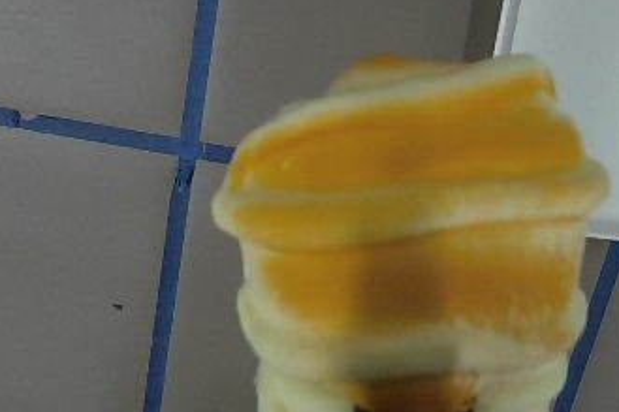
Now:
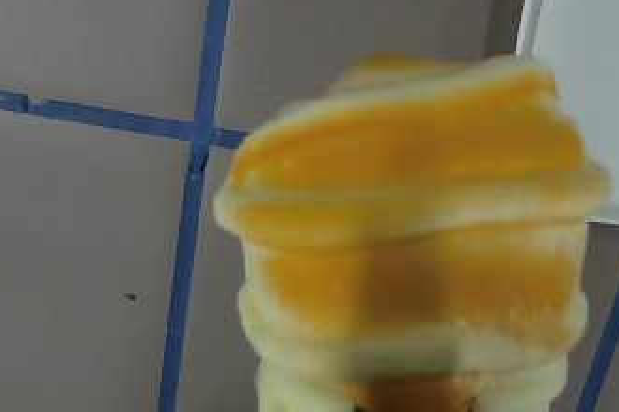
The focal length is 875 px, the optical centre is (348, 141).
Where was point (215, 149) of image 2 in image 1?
[201, 163]
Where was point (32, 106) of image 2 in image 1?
[24, 121]
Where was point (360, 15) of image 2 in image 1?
[341, 36]
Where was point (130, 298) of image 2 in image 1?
[117, 308]
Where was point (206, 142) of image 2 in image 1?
[192, 156]
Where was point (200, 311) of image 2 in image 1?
[185, 321]
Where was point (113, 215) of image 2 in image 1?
[101, 227]
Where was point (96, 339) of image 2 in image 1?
[84, 348]
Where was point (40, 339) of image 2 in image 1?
[28, 348]
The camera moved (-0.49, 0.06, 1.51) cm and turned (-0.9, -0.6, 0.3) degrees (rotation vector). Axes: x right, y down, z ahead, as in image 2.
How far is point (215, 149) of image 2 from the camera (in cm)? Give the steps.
Same point in image 1: (201, 163)
Lens distortion: small
With the camera's turn undone = (201, 163) rotated by (0.9, 0.6, -0.3) degrees = (211, 150)
Parallax in x = 211 - 215 = -4 px, too small to triangulate
Depth ≈ 44.4 cm
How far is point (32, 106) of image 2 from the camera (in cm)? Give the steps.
Same point in image 1: (24, 121)
Lens distortion: small
With the camera's turn undone = (24, 121) rotated by (0.9, 0.6, -0.3) degrees = (34, 109)
Parallax in y = 109 - 106 = 3 px, too small to triangulate
Depth ≈ 43.7 cm
